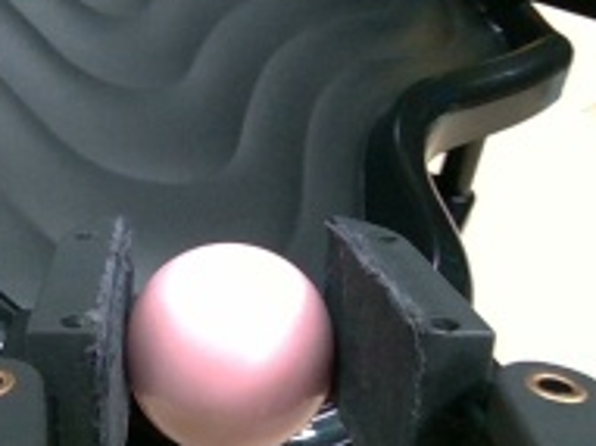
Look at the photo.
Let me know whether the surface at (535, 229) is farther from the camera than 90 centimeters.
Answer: no
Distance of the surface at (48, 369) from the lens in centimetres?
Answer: approximately 6.8 centimeters
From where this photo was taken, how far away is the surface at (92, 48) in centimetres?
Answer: approximately 16.5 centimeters
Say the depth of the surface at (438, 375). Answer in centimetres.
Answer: approximately 7.4 centimeters
